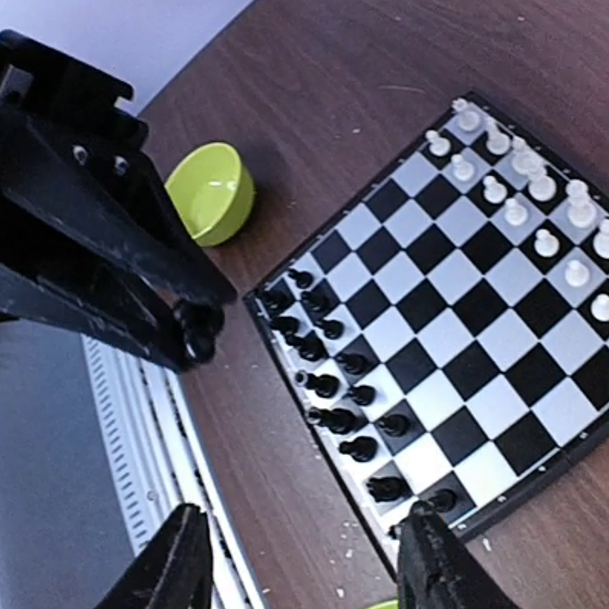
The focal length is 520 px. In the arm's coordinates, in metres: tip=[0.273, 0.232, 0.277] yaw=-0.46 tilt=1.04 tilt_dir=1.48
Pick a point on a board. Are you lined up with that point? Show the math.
Board: at (498, 366)
Where the gripper would land, going straight down: (512, 505)
Gap right in the picture ≈ 0.001 m
Gap up in the picture ≈ 0.092 m
Picture right, in the arm's axes = (cos(yaw), sin(yaw)) = (cos(-0.46), sin(-0.46)) = (0.896, -0.444)
Picture up, in the arm's axes = (-sin(yaw), cos(yaw)) = (0.444, 0.896)
Move = gap right × picture right + gap up × picture up = 0.001 × (0.896, -0.444) + 0.092 × (0.444, 0.896) = (0.042, 0.082) m
Target = tip + move = (0.273, 0.232) + (0.042, 0.082) = (0.315, 0.314) m
Distance to move = √(0.042² + 0.082²) = 0.092 m
Lined up (within 0.02 m)? 0.092 ≥ 0.02, so no
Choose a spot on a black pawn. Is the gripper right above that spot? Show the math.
Black pawn: at (363, 447)
Where the gripper would land, going straight down: (512, 505)
Gap right in the picture ≈ -0.098 m
Gap up in the picture ≈ 0.051 m
Picture right, in the arm's axes = (cos(yaw), sin(yaw)) = (cos(-0.46), sin(-0.46)) = (0.896, -0.444)
Picture up, in the arm's axes = (-sin(yaw), cos(yaw)) = (0.444, 0.896)
Move = gap right × picture right + gap up × picture up = -0.098 × (0.896, -0.444) + 0.051 × (0.444, 0.896) = (-0.065, 0.089) m
Target = tip + move = (0.273, 0.232) + (-0.065, 0.089) = (0.208, 0.321) m
Distance to move = √((-0.065)² + 0.089²) = 0.110 m
Lined up (within 0.02 m)? 0.110 ≥ 0.02, so no
